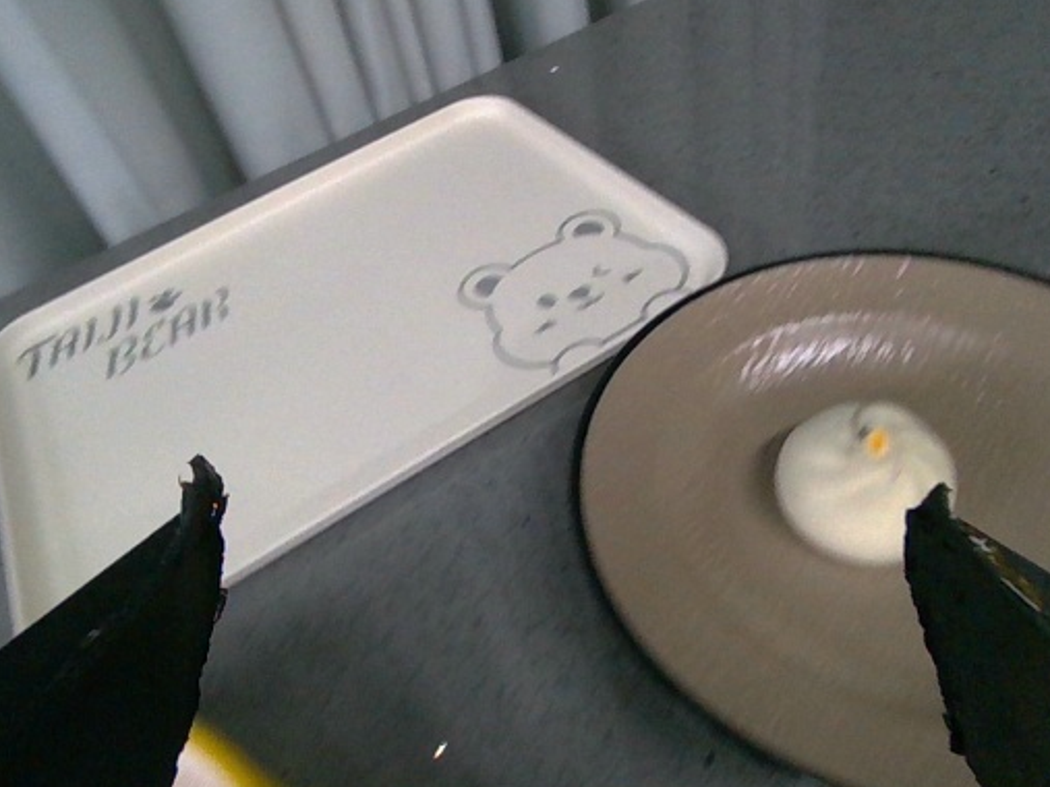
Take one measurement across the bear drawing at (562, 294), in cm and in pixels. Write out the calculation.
True size ~ 10.5 cm
Opposite edges: (493, 332), (655, 244)
Apparent size = sqrt((655 - 493)**2 + (332 - 244)**2) = 184 px
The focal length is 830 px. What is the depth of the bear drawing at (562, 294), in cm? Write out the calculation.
Distance from the camera = focal length * true size / apparent size = 830 * 10.5 / 184 = 47.4 cm
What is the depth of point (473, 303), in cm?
46.4
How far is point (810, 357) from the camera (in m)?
0.343
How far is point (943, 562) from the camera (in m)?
0.090
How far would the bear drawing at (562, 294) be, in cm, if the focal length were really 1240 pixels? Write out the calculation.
Distance from the camera = focal length * true size / apparent size = 1240 * 10.5 / 184 = 70.8 cm
